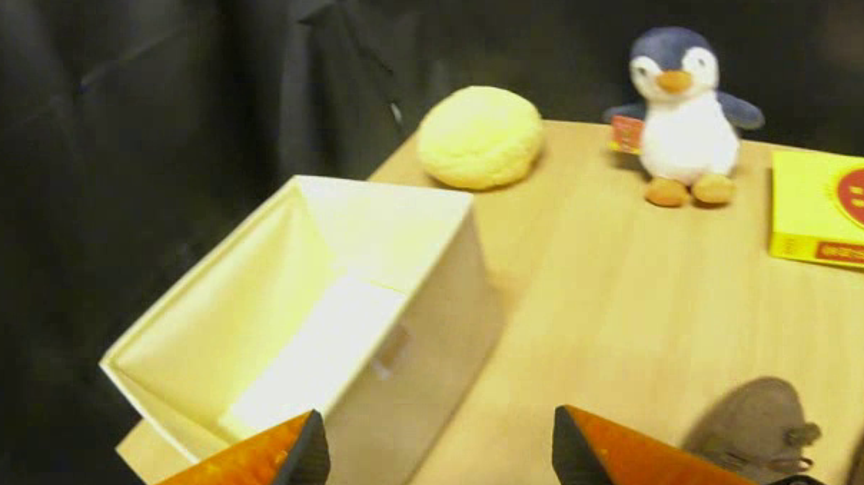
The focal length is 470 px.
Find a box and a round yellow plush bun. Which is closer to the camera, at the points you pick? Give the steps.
Box: at (331, 318), depth ≈ 46.3 cm
Round yellow plush bun: at (482, 125), depth ≈ 55.9 cm
Compare the depths: 46.3 < 55.9
Closer: box
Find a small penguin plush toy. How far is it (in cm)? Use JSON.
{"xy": [693, 113], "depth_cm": 45.6}
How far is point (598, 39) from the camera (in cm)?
69.9
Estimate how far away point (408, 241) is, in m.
0.410
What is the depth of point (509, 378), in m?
0.391
